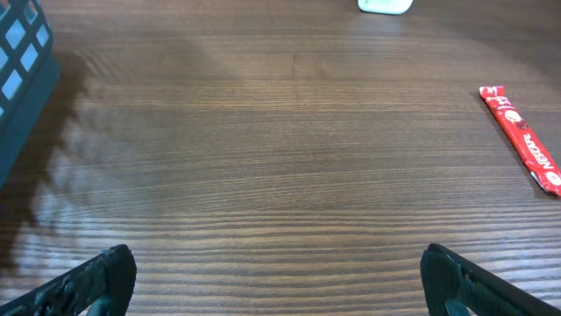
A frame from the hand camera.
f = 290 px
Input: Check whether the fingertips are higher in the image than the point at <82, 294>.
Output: yes
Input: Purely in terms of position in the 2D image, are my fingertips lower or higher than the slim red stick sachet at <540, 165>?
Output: lower
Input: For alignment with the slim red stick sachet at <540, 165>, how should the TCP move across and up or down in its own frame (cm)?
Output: 27.5 cm right; 6.6 cm down
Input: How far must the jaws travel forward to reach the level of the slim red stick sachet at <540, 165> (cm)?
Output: 19.5 cm
